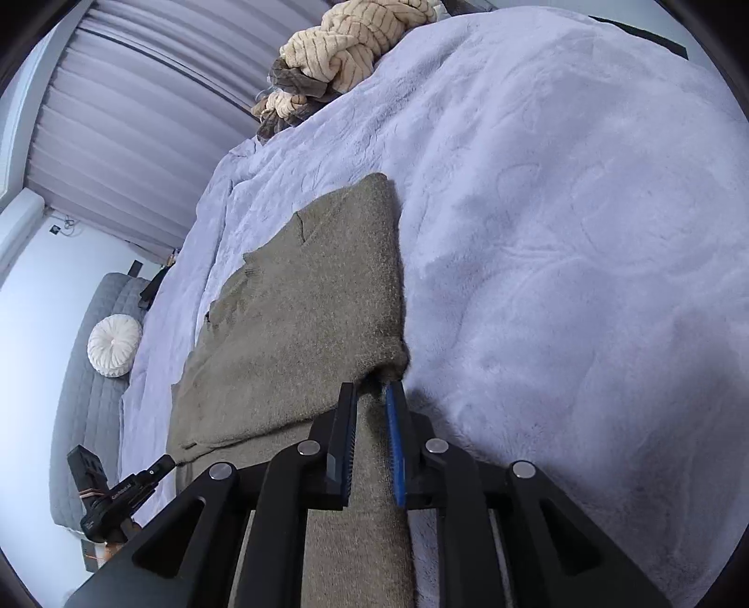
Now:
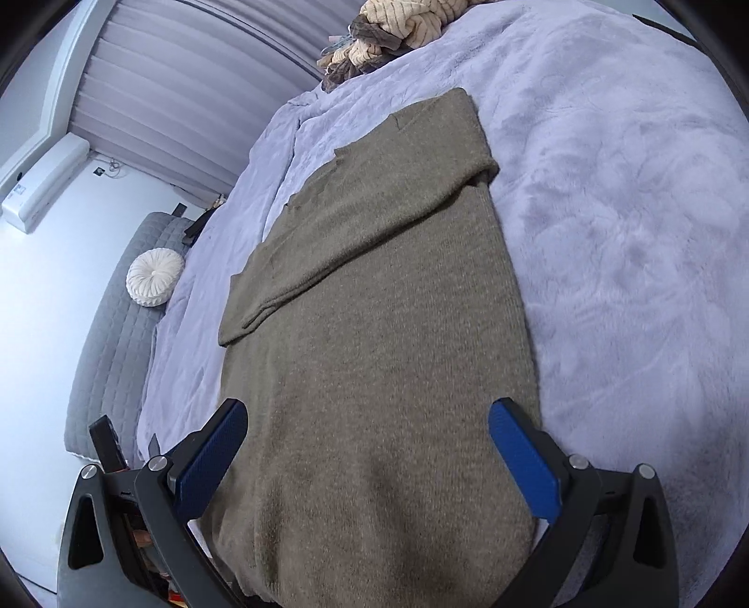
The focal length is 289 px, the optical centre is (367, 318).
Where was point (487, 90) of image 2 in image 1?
[414, 176]
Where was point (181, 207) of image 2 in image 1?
[137, 264]
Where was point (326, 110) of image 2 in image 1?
[253, 174]
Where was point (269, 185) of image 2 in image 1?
[202, 268]
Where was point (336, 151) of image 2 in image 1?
[245, 256]
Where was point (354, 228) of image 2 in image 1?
[254, 398]
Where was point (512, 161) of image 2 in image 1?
[436, 358]
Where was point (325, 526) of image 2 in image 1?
out of view
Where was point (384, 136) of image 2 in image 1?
[287, 246]
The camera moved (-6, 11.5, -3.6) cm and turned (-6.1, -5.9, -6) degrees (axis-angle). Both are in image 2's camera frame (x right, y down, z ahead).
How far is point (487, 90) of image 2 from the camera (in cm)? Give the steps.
Match in image 1: (414, 176)
Lens distortion: too large to triangulate
Depth: about 20.0 cm
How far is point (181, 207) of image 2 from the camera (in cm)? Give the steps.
Match in image 1: (137, 264)
Lens distortion: too large to triangulate
Depth: about 191.7 cm
